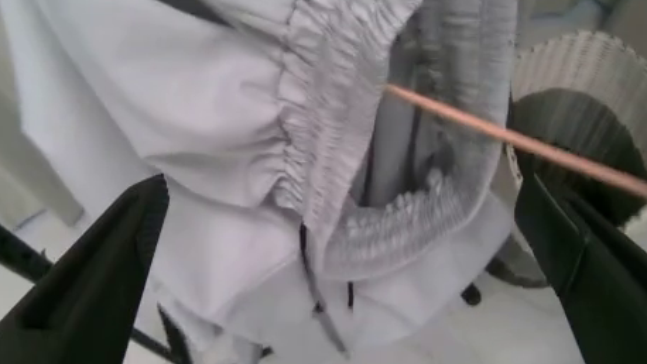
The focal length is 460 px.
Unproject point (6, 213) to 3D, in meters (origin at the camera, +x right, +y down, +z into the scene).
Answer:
(-0.997, 0.100, 1.384)

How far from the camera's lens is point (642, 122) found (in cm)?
98.6

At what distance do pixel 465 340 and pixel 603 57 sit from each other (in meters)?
0.724

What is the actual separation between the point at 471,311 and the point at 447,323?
7.1 centimetres

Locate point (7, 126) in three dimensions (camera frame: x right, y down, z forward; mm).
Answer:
(-827, -146, 1162)

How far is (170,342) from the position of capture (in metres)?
1.151

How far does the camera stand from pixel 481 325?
3.720 feet

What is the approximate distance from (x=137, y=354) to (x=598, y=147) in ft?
4.211

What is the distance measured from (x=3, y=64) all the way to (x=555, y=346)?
1.473 metres

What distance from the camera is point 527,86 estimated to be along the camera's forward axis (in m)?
1.086

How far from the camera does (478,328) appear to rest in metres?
1.130

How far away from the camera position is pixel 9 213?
4.576 feet

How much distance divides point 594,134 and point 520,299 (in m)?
0.444

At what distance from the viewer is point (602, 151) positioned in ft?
3.712

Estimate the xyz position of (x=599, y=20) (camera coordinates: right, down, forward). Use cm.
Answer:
(101.3, -59.4, 173.5)

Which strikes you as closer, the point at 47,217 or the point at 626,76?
the point at 626,76

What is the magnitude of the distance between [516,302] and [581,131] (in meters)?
0.459

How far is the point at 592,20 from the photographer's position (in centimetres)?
174.1

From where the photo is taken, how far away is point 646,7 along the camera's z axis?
58.12 inches
